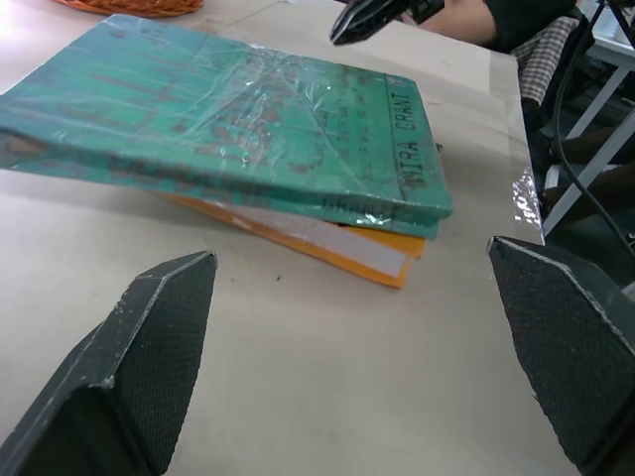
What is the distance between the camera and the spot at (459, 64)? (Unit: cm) 54.0
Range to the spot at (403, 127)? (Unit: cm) 25.7
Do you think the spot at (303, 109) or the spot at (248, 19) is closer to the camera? spot at (303, 109)
